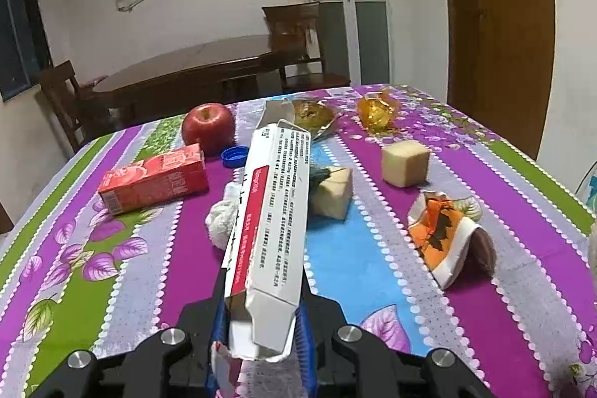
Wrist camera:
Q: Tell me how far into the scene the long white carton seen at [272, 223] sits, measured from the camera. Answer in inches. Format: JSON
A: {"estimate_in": 4.5}
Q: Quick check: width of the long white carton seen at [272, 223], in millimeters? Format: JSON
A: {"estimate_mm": 26}
